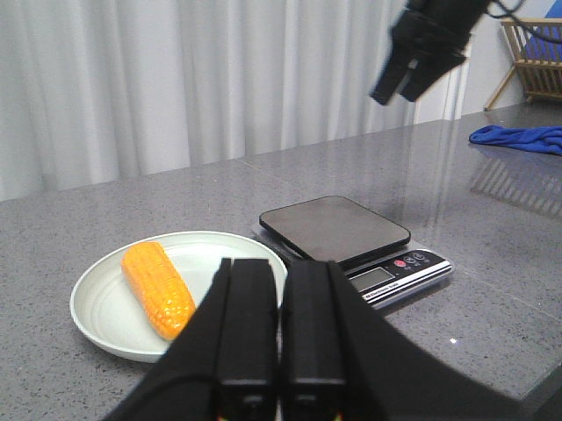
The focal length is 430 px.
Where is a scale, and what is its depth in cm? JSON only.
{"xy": [387, 265], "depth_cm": 45.0}
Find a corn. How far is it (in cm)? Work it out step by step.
Location: (156, 284)
Edges: (138, 300), (180, 277)
Size in the image = √((180 - 138)² + (300 - 277)²) = 48 px
True size ≈ 4.1 cm
Distance = focal length × true size / size in the image = 430 × 4.1 / 48 = 36.7 cm
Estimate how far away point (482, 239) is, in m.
0.553
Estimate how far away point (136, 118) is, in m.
0.760
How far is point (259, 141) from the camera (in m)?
0.913
